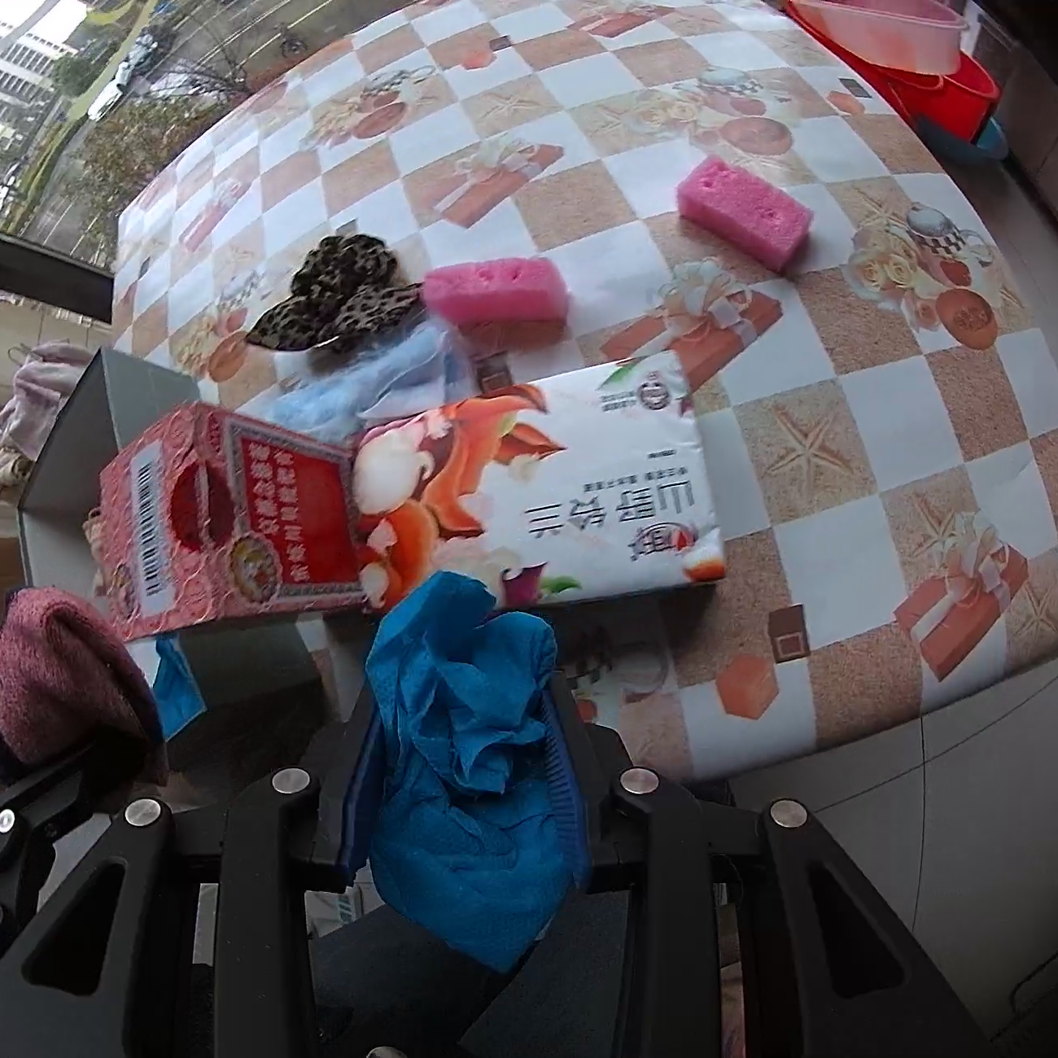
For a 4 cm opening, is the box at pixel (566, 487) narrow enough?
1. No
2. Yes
1.
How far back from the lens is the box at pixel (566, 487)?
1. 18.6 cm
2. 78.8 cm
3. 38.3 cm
1.
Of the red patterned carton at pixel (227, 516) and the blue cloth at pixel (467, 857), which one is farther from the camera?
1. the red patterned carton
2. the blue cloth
1.
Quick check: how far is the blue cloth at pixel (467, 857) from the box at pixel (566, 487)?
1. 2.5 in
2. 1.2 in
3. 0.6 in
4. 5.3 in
4.
